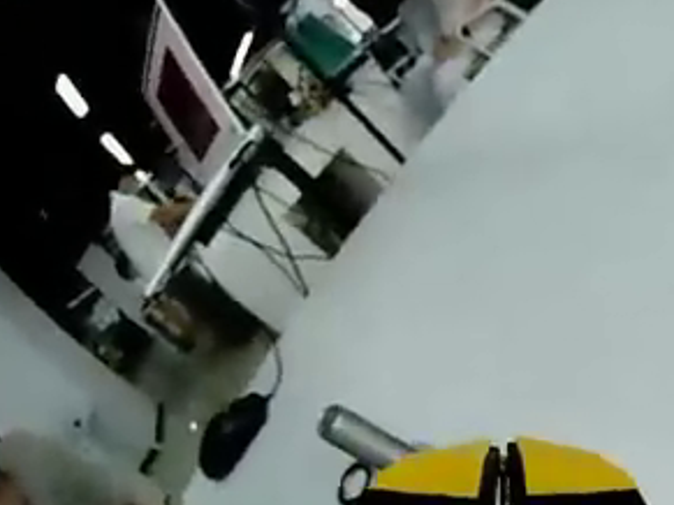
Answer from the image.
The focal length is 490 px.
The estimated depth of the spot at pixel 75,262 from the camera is 4.7 meters.
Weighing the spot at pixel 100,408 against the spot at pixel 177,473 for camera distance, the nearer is the spot at pixel 177,473.
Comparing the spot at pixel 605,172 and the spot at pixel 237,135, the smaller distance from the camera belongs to the spot at pixel 605,172.
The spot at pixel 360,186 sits 2.2 meters from the camera.
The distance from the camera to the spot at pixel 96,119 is 4.5 meters.
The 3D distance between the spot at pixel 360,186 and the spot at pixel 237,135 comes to 1.6 meters.
